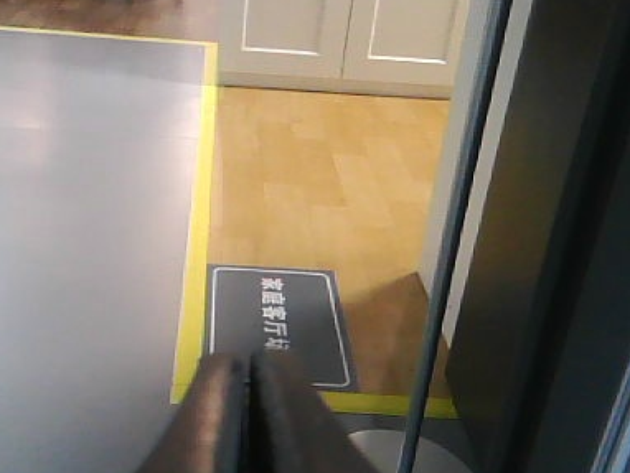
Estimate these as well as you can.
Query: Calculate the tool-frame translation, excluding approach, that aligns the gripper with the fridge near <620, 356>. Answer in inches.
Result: right: 8.1 in and down: 6.3 in
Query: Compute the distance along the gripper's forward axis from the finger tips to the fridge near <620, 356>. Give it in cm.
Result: 27.8 cm
